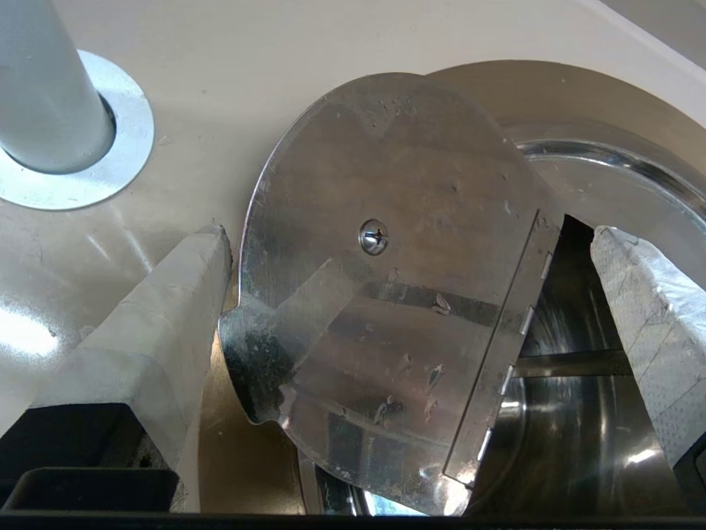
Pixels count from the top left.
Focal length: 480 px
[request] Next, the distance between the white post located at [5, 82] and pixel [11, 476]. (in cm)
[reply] 9.6 cm
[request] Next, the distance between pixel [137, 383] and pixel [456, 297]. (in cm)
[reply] 11.5 cm
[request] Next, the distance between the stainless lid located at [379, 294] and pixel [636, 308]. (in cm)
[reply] 7.2 cm
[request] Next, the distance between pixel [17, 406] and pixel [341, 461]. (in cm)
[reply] 9.9 cm
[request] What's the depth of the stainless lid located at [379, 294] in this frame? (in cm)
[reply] 15.0 cm
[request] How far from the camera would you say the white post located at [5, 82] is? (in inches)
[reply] 4.6 in
